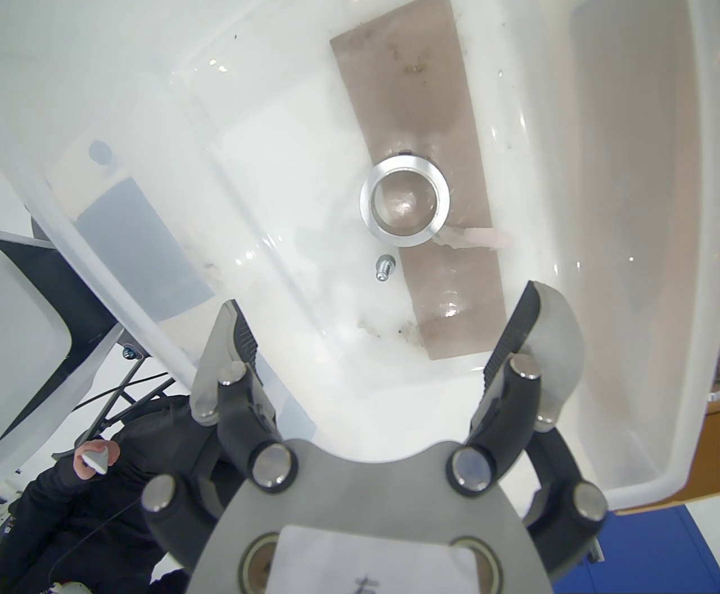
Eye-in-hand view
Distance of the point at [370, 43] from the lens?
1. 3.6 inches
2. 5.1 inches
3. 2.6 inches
2. 5.1 inches
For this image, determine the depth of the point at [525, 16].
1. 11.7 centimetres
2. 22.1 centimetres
1. 11.7 centimetres
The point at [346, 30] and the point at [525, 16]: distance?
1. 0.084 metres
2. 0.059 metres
1. 0.084 metres
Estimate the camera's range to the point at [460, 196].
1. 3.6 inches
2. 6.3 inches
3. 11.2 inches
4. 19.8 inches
2. 6.3 inches
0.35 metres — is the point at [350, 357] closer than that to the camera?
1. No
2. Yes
2. Yes
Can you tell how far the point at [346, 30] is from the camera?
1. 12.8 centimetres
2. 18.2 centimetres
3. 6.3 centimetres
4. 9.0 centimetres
1. 12.8 centimetres
